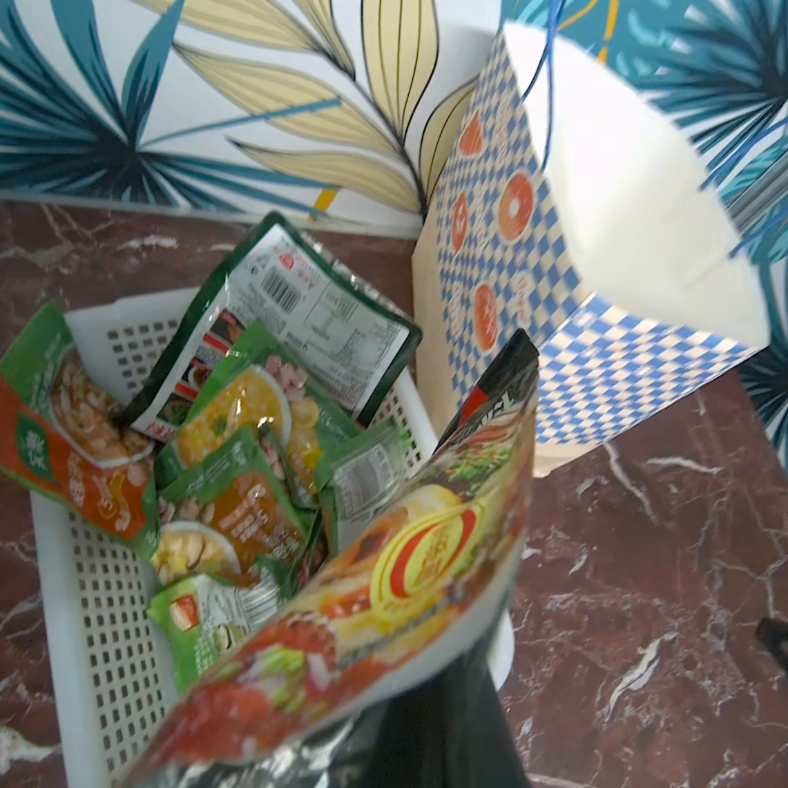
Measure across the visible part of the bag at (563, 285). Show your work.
Actual size ≈ 30.8 cm
Edges: (467, 111), (639, 421)
Apparent size = √((639 - 467)² + (421 - 111)²) = 355 px
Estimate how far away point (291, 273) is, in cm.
36.4
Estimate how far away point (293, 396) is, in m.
0.37
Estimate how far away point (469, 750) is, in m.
0.06
